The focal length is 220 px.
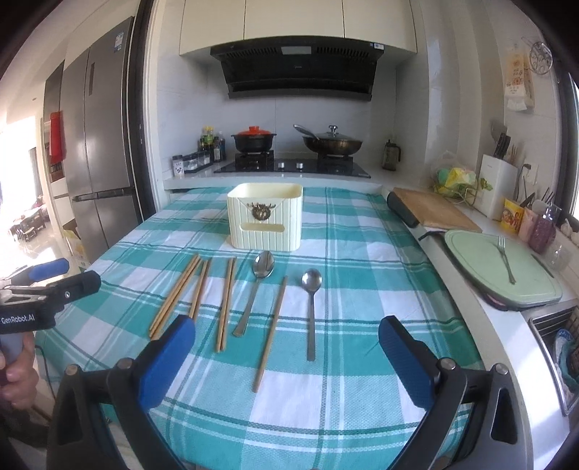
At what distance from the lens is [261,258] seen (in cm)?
44.1

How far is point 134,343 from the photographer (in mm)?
263

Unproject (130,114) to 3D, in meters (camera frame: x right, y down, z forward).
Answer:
(-0.743, -0.646, 0.713)

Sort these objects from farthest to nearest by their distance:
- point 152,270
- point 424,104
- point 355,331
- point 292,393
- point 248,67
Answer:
point 248,67 → point 424,104 → point 152,270 → point 355,331 → point 292,393

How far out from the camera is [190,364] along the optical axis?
251 millimetres

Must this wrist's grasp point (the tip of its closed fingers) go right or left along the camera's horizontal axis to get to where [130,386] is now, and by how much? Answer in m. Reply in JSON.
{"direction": "left", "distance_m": 0.055}

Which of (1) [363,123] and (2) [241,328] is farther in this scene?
(1) [363,123]

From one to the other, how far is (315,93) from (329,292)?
1.240 m

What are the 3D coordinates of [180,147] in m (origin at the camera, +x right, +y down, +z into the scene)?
(-0.594, -0.577, 1.048)

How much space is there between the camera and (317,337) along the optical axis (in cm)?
30.1

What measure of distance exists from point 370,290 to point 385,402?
21.5 cm

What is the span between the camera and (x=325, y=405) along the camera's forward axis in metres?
0.209

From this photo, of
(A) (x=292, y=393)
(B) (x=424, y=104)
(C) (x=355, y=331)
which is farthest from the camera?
(B) (x=424, y=104)

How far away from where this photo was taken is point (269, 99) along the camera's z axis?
47.34 inches

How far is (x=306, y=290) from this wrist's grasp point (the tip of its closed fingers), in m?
0.266

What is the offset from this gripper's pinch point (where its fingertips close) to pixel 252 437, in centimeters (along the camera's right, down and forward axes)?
(-3.8, 16.4, 4.4)

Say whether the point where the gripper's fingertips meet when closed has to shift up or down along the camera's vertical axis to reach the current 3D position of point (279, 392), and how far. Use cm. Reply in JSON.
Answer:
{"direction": "down", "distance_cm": 13.3}

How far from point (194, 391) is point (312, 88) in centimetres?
145.0

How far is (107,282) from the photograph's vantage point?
384mm

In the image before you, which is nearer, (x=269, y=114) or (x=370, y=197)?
(x=370, y=197)

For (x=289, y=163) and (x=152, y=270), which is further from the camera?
(x=289, y=163)

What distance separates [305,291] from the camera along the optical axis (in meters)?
0.390

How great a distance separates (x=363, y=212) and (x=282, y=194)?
0.314 m

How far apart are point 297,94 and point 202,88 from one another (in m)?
0.642

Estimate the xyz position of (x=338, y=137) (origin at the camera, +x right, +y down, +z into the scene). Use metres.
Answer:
(0.256, -0.550, 0.969)

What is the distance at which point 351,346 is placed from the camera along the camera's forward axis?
0.284 m

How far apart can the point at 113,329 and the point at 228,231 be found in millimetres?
388
